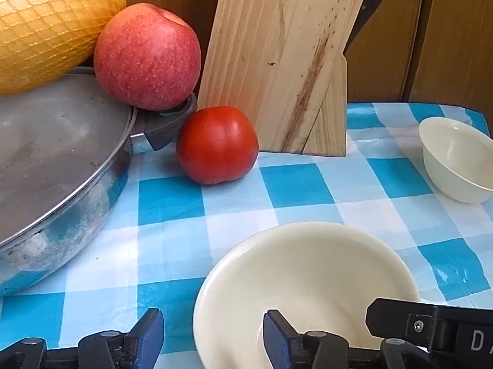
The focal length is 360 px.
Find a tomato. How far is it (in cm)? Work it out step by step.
Location: (217, 145)
Edge pixels: (176, 152), (257, 136)
Apparent size = √((257 - 176)² + (152 - 136)²) = 83 px
Physical size ≈ 7.0 cm
Distance from the camera = focal length · physical size / apparent size = 360 · 7.0 / 83 = 30.4 cm
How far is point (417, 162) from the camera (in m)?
0.341
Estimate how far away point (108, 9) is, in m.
0.226
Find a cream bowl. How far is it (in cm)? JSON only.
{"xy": [321, 273], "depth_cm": 17.9}
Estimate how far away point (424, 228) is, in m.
0.280
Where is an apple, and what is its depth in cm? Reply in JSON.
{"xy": [148, 52], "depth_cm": 21.7}
